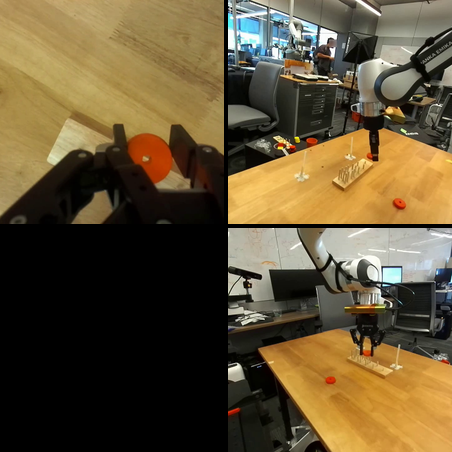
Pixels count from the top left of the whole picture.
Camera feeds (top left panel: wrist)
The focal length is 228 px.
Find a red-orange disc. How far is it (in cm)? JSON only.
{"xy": [154, 159], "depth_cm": 16.6}
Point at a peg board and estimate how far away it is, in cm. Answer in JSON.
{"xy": [73, 135], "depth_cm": 24.3}
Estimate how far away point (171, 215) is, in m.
0.07
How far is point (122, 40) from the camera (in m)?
0.24
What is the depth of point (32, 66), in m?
0.25
